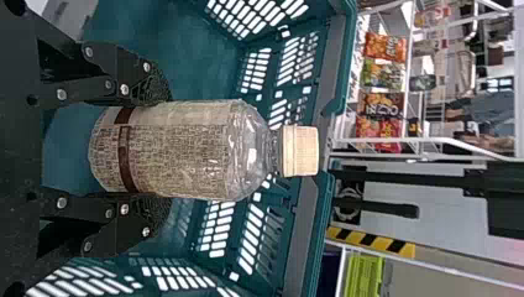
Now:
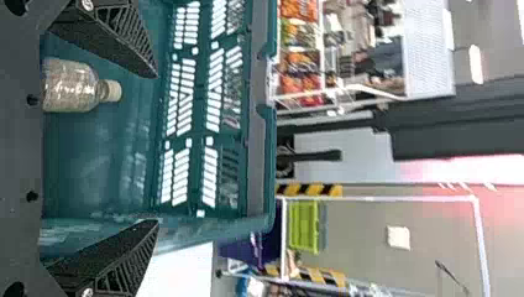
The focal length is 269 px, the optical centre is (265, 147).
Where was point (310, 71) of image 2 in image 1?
[390, 114]
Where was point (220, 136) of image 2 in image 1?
[269, 195]
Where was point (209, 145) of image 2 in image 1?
[256, 201]
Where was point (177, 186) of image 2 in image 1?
[217, 237]
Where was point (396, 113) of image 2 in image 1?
[498, 175]
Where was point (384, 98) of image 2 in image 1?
[483, 156]
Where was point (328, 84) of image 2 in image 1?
[409, 132]
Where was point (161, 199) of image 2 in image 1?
[200, 247]
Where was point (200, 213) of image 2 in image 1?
[234, 276]
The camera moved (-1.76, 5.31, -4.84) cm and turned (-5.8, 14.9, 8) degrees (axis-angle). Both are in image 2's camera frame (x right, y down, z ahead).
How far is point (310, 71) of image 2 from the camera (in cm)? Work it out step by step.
Match in image 1: (390, 114)
Lens distortion: small
Without the rotation = (390, 114) rotated by (5.8, -14.9, -8) degrees = (307, 78)
Shift in y = 78 − 71 = 7 px, too small to triangulate
Depth by eye ≈ 150.9 cm
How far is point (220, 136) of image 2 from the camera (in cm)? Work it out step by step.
Match in image 1: (269, 195)
Lens distortion: small
Without the rotation = (269, 195) rotated by (5.8, -14.9, -8) degrees = (203, 172)
Shift in y = 172 − 136 = 36 px
Pixels from centre = 172 − 147 = 25 px
Depth = (focal length × move down − pixels from centre × move ahead) / shift = (269 × 5.31 − 25 × (-4.84)) / 36 = (1428.39 − (-121)) / 36 = 1549.39 / 36 = 43.0 cm
